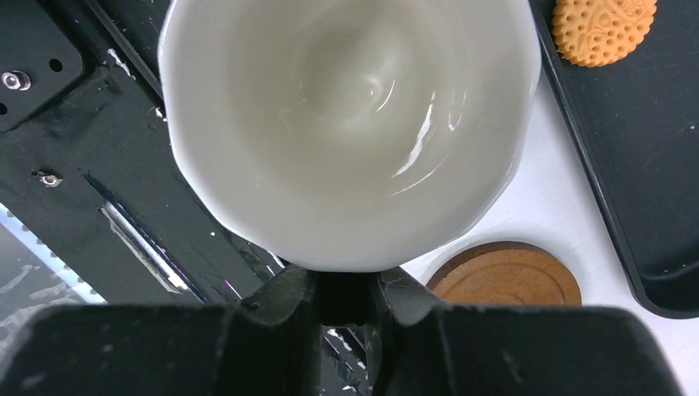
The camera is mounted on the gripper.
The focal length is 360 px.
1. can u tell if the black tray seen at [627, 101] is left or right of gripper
Right
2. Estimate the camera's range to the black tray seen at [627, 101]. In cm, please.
Approx. 20.0cm
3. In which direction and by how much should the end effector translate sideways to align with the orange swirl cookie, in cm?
Right by 12.7cm
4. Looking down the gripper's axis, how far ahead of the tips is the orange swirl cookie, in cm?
Approx. 9.6cm
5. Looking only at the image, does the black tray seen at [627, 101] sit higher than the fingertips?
Yes
